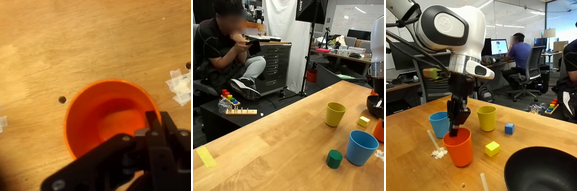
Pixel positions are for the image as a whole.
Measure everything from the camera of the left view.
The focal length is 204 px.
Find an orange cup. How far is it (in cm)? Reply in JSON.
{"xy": [105, 111], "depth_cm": 21.5}
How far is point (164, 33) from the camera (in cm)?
24.6
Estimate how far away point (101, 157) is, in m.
0.102
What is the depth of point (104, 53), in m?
0.250
